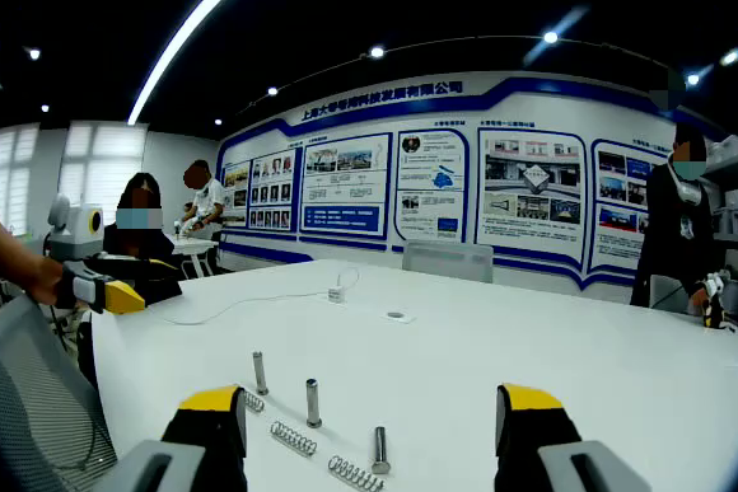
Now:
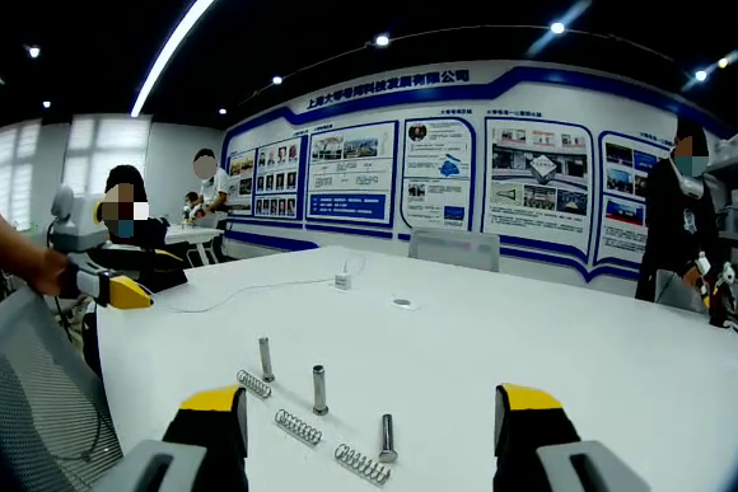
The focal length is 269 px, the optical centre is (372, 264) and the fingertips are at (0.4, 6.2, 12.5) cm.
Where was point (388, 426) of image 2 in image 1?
[381, 438]
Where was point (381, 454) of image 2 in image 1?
[374, 465]
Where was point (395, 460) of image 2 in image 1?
[388, 472]
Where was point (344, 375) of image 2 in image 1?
[337, 389]
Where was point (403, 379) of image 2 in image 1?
[396, 392]
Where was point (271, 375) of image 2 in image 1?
[265, 389]
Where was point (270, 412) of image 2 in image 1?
[265, 424]
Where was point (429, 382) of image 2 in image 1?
[421, 394]
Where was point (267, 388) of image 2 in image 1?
[260, 402]
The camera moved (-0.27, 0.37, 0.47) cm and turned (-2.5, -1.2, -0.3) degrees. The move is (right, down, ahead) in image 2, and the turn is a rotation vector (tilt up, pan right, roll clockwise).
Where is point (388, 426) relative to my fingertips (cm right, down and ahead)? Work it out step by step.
Same point in image 1: (381, 438)
Lens distortion: too large to triangulate
Estimated depth: about 22.3 cm
Right of the camera: about 1.5 cm
Down from the camera: about 15.5 cm
From the fingertips = (right, down, depth) - fingertips = (1.5, 15.5, 22.3) - (0.4, 6.2, 12.5) = (1.1, 9.3, 9.8) cm
If I closed now, would that point be between the fingertips? no
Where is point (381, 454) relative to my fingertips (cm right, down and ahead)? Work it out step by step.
Same point in image 1: (374, 465)
Lens distortion: too large to triangulate
Estimated depth: about 18.9 cm
Right of the camera: about 0.7 cm
Down from the camera: about 16.4 cm
From the fingertips = (right, down, depth) - fingertips = (0.7, 16.4, 18.9) - (0.4, 6.2, 12.5) = (0.3, 10.2, 6.4) cm
If I closed now, would that point be between the fingertips? no
